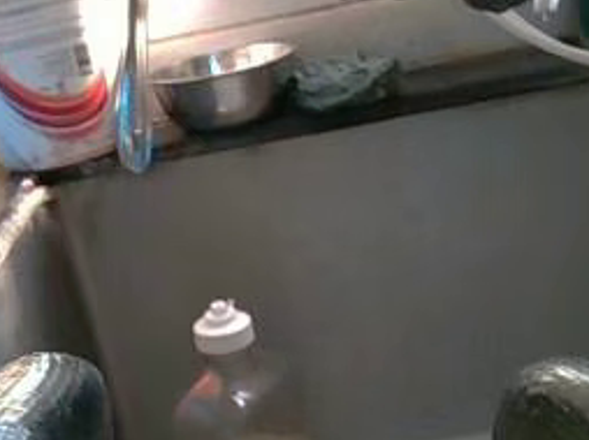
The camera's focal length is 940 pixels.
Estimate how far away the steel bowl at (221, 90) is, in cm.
51.7
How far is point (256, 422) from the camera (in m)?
0.47
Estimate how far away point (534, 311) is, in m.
0.56
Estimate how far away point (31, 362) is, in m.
0.10
